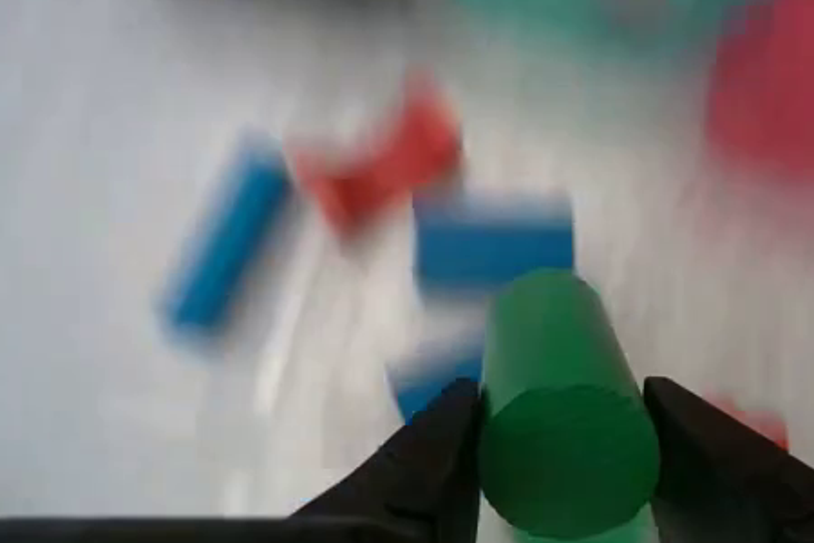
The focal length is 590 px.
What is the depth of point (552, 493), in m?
0.091
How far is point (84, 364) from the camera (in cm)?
23.2
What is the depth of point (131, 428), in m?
0.231
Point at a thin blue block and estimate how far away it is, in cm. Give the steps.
Location: (257, 194)
Edges: (189, 326), (277, 149)
Size in the image = √((277 − 189)² + (326 − 149)²) = 198 px
Physical size ≈ 8.3 cm
Distance from the camera = focal length × physical size ÷ size in the image = 590 × 8.3 ÷ 198 = 24.7 cm
